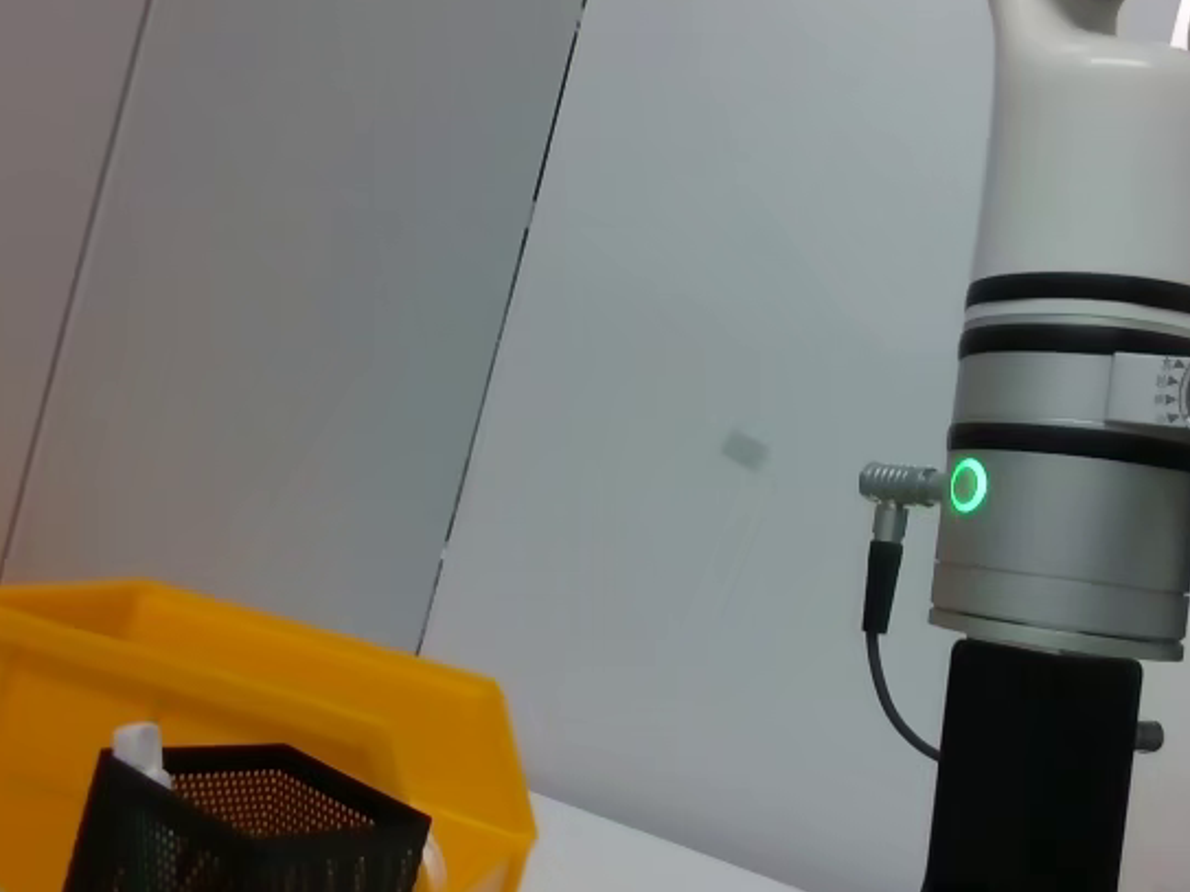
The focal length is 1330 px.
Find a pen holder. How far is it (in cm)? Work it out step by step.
Location: (231, 860)
Edge pixels: (70, 857), (419, 871)
Size in pixels = √((419 − 70)² + (871 − 857)²) = 349 px
Real size ≈ 9.8 cm
Depth = focal length × real size / size in pixels = 1330 × 9.8 / 349 = 37.3 cm
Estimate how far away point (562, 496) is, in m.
0.95
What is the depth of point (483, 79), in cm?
86.5
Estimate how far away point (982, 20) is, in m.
0.89
